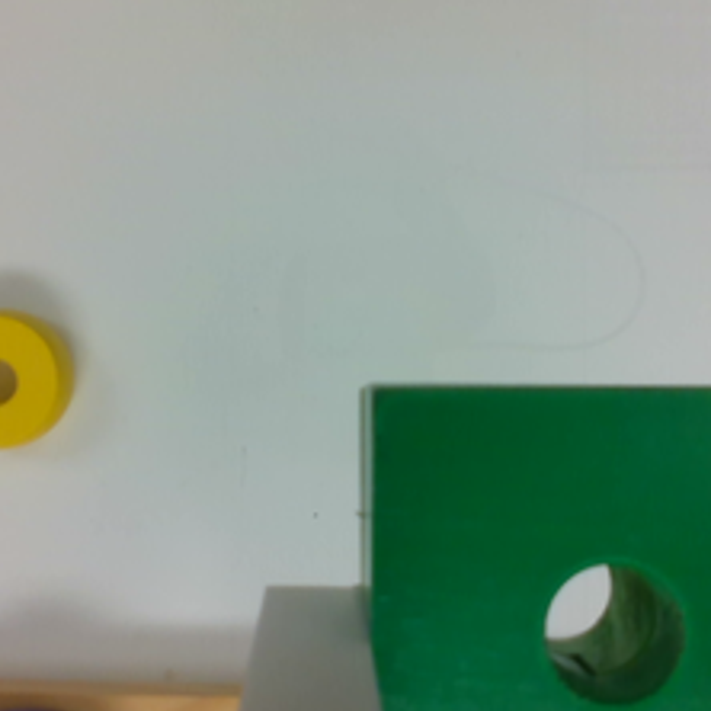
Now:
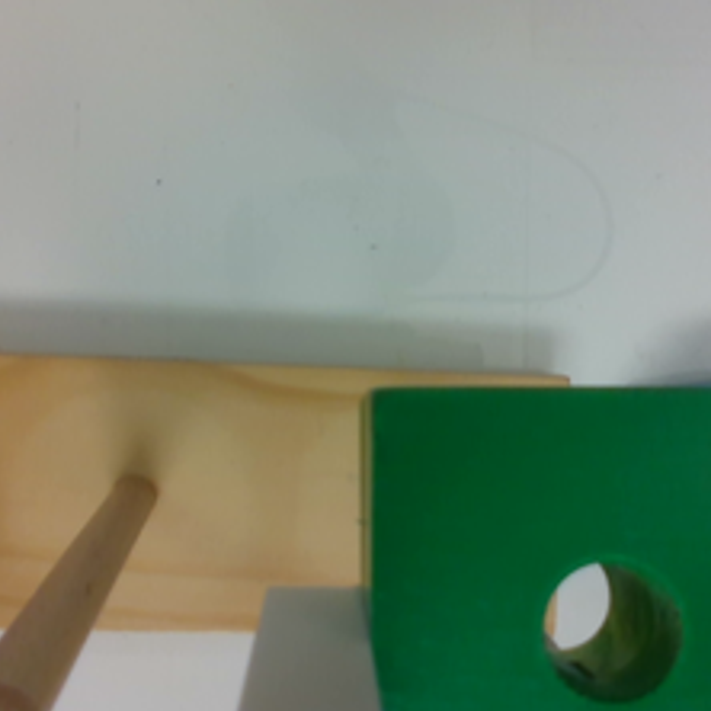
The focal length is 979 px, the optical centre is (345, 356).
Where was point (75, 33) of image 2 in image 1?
[242, 385]
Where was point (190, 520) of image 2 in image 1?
out of view
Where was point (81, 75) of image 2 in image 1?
[247, 422]
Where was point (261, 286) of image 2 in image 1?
hidden
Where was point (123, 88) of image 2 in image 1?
[284, 432]
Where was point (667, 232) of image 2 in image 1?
out of view
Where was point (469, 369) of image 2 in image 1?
hidden
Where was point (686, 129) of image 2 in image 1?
out of view
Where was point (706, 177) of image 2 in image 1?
out of view
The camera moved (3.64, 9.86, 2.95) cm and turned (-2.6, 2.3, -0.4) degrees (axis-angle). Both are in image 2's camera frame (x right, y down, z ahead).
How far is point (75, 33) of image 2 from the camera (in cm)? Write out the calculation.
In image 1: (242, 385)
Lens distortion: small
Corrected for the turn = (242, 385) rotated by (2.6, -2.3, 0.4) degrees = (202, 340)
Disparity in y = 340 - 33 = 307 px
Pixels from centre = 340 - 356 = -16 px
Depth = (focal length * move down - pixels from centre * move ahead) / disparity = (979 * 9.86 - (-16) * 2.95) / 307 = (9652.94 - (-47.2)) / 307 = 9700.14 / 307 = 31.6 cm
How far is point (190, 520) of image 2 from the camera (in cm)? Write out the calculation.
In image 1: out of view, so can't triangulate
Depth: about 31.1 cm
